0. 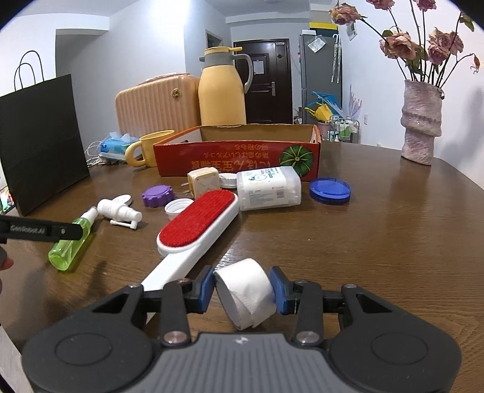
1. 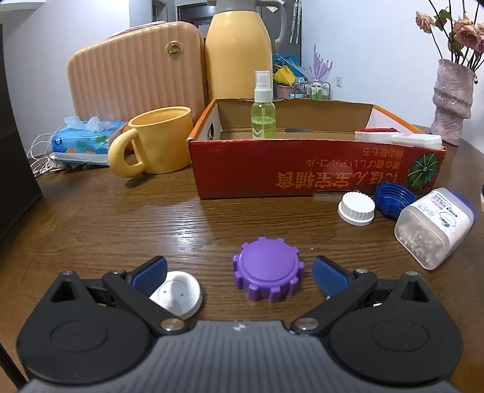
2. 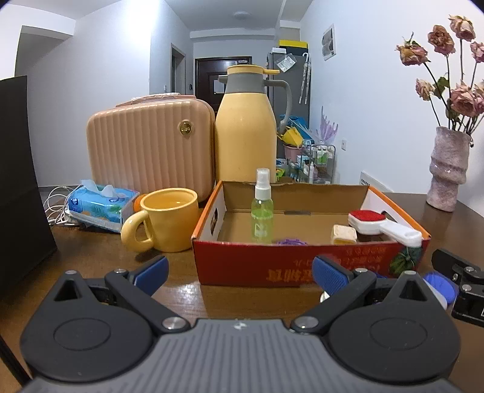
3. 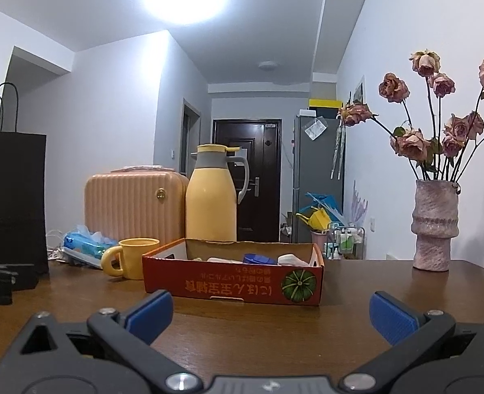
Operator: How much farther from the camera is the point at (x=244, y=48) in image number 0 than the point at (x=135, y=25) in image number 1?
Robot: 70.8 inches
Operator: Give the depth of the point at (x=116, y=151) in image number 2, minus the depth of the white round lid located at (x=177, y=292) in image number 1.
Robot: 11.5 inches
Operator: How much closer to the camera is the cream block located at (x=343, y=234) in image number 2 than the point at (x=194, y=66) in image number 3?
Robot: 147.5 inches
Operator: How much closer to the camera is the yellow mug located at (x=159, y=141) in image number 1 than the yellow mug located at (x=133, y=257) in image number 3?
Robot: 12.7 inches
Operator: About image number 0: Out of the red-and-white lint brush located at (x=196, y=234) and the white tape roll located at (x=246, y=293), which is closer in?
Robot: the white tape roll
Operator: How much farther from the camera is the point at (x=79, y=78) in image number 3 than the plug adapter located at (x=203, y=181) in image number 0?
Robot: 112.0 inches
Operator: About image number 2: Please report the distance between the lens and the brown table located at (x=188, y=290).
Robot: 10.5 inches
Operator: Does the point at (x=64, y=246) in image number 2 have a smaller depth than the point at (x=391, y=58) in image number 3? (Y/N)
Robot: Y
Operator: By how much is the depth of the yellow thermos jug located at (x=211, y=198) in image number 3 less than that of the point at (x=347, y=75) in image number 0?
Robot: 51.3 inches
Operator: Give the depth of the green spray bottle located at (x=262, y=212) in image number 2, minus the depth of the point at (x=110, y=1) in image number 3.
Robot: -78.0 inches
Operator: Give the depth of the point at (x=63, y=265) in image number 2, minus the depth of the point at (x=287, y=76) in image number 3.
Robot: -162.0 inches
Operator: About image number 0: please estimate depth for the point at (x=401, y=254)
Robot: 8.1 inches
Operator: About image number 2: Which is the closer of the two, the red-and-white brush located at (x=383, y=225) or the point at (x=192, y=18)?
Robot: the red-and-white brush located at (x=383, y=225)
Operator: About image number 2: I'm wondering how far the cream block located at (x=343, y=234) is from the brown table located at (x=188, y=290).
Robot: 9.5 inches
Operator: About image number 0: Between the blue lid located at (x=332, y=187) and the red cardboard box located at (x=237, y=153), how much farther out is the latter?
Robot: 2.5 inches
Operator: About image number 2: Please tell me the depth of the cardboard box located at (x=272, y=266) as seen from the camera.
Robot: 10.0 inches
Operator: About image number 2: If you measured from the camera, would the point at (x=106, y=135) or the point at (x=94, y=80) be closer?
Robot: the point at (x=106, y=135)
